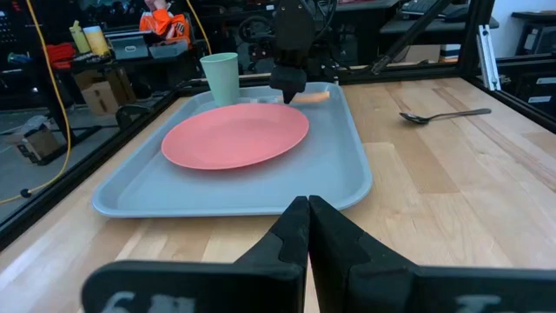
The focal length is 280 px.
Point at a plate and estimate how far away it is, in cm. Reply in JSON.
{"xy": [236, 135], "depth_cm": 50.1}
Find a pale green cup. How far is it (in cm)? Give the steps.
Pixel: (219, 63)
Edges: (208, 82), (238, 77)
Apparent size = √((238 - 208)² + (82 - 77)²) = 30 px
Real size ≈ 6.6 cm
Depth = focal length · real size / apparent size = 280 · 6.6 / 30 = 61.6 cm
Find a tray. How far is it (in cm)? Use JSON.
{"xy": [153, 188], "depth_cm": 39.2}
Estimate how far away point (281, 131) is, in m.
0.49
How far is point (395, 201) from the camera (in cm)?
32.4
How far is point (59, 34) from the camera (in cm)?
244.0
